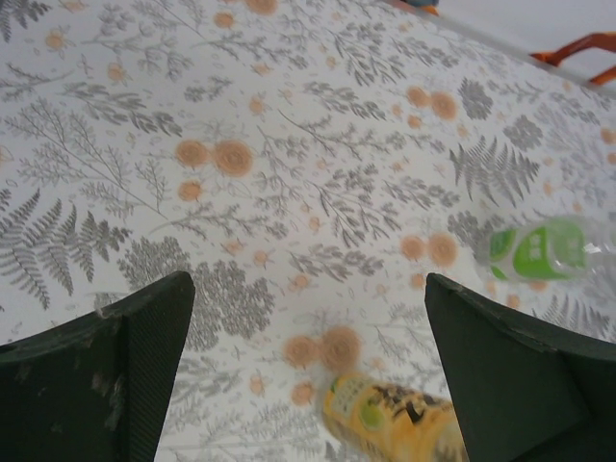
Horizontally in the photo, is the path from the amber bottle @ <395, 419> to the green bottle @ <544, 252> to the right or to the left? -> Right
Compared to the amber bottle @ <395, 419>, which way vertically is the green bottle @ <544, 252> in the image, down or up? -> Up
The amber bottle @ <395, 419> stays put; to reach it, must the green bottle @ <544, 252> move farther from the camera or closer to it? -> Closer
